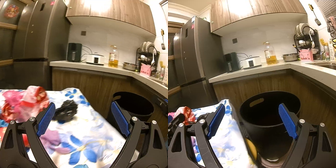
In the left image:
Which has the larger distance to the camera, the spot at pixel (134, 45) or the floral-cloth table at (92, 130)?
the spot at pixel (134, 45)
Depth to the spot at pixel (27, 61), please. Report lengths in centimeters.
around 77.6 cm
In terms of distance from the camera, by what margin does the spot at pixel (75, 38) exceed the spot at pixel (36, 92)? Report lengths in centimeters.
around 101.9 cm
What's the camera depth reading for the spot at pixel (59, 64)? Report lengths in centimeters.
around 86.3 cm
How far from the camera would you say the spot at pixel (94, 69) is? Report lengths in centimeters.
around 82.8 cm
How much distance separates the camera from the spot at pixel (147, 91)? Report lengths in centimeters.
around 48.2 cm
